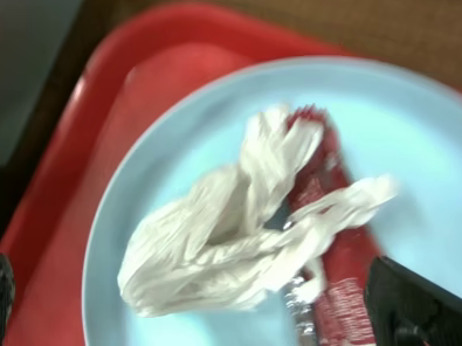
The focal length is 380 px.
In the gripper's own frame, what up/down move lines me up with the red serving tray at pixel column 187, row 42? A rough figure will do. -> Go 4 cm up.
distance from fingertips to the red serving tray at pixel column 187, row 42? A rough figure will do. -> I'd put it at 12 cm.
